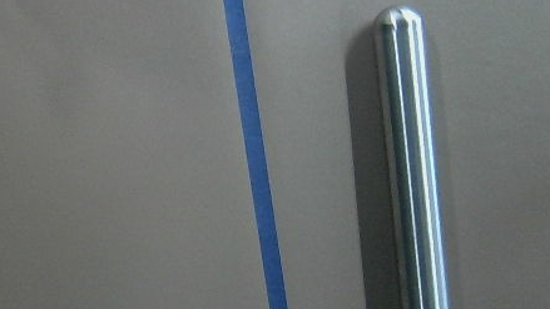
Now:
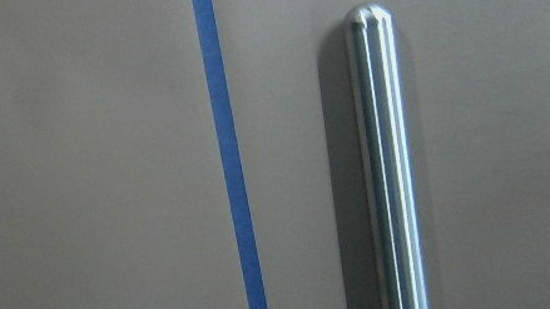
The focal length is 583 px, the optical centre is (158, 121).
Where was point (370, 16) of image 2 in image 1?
[400, 18]
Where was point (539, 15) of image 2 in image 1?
out of view
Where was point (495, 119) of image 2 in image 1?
[519, 124]
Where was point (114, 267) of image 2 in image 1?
[137, 260]
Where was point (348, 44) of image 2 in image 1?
[378, 45]
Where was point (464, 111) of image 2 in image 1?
[488, 116]
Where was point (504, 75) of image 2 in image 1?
[529, 81]
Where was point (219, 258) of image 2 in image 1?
[242, 254]
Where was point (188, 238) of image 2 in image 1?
[211, 234]
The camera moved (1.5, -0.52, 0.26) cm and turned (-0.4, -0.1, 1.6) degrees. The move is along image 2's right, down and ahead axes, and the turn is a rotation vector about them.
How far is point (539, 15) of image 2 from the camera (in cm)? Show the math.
Match in image 1: out of view, so can't triangulate
Depth ≈ 29.5 cm
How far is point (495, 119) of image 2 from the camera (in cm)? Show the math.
Match in image 1: (519, 124)
Lens distortion: small
Corrected for the turn = (519, 124) rotated by (0.4, 0.1, -1.6) degrees = (520, 110)
Shift in x = 520 - 495 = 25 px
Pixels from centre = 520 - 158 = 362 px
Depth = (focal length * move right - pixels from centre * move ahead) / shift = (583 * 1.5 - 362 * 0.26) / 25 = (874.5 - 94.12) / 25 = 780.38 / 25 = 31.2 cm
